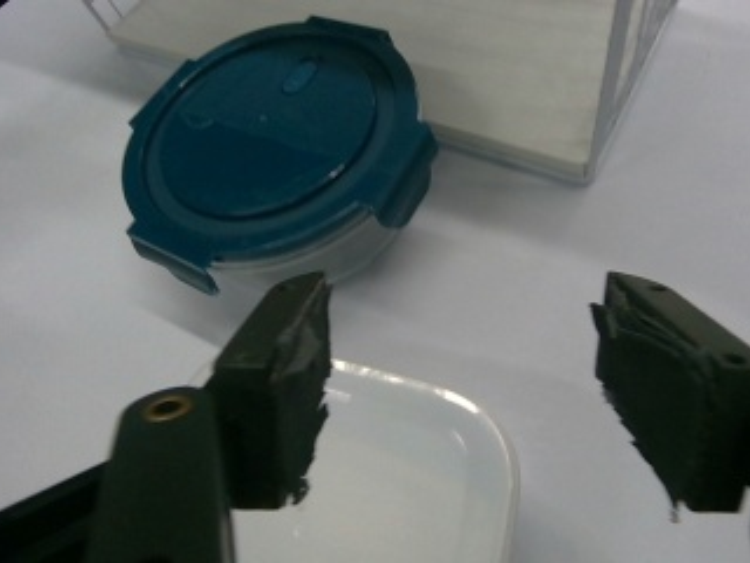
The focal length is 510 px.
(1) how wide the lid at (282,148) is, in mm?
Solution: I'd put it at 143 millimeters.
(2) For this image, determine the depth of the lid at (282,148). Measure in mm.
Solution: 233 millimeters.
